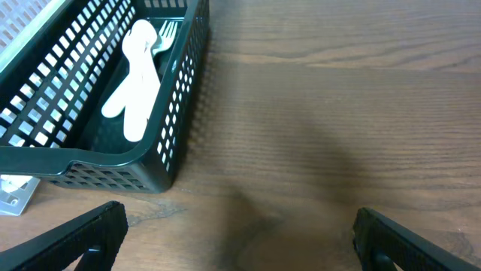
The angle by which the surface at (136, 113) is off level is 8 degrees.
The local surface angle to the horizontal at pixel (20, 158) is 9 degrees.
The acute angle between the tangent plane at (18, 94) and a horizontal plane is 86 degrees.
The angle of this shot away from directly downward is 34 degrees.
